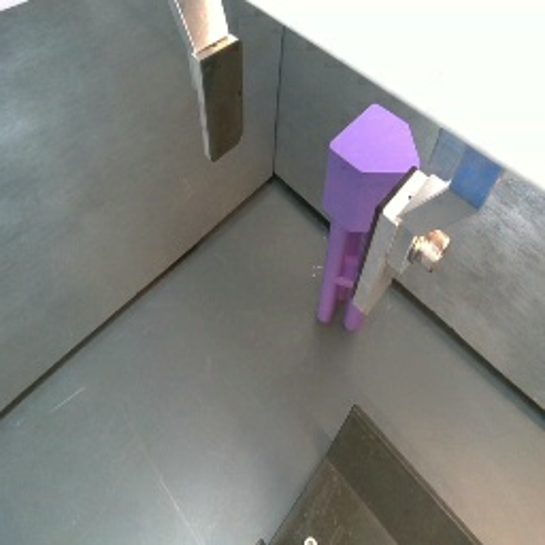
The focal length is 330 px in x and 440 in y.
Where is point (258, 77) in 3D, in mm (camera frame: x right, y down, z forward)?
(-9, -175, 393)

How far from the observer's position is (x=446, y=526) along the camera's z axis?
218 mm

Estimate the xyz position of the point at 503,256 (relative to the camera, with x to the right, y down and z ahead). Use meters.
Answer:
(0.209, -0.012, 0.290)

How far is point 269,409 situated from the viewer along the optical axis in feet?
0.940

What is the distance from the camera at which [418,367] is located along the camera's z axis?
0.304m

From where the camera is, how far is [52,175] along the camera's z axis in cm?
29.0

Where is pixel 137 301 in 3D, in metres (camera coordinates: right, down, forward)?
(-0.130, 0.020, 0.337)

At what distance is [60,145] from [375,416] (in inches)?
12.89

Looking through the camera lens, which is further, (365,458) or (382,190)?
(365,458)

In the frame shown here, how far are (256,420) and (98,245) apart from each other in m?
0.189

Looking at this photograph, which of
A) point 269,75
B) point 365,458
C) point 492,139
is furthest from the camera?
point 269,75

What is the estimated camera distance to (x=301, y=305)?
1.099 feet

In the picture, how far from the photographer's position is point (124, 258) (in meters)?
0.324

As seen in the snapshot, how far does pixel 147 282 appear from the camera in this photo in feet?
1.104

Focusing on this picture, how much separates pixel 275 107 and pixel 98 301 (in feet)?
0.849

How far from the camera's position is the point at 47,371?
300 mm

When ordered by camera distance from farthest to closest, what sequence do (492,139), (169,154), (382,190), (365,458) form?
(169,154) > (365,458) > (382,190) > (492,139)

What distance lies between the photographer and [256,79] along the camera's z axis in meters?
0.391

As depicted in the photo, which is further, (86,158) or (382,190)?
(86,158)

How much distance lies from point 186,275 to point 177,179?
0.248 feet

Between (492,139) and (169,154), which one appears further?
(169,154)

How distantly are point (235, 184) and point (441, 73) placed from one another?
326mm

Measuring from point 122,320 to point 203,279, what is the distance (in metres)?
0.084
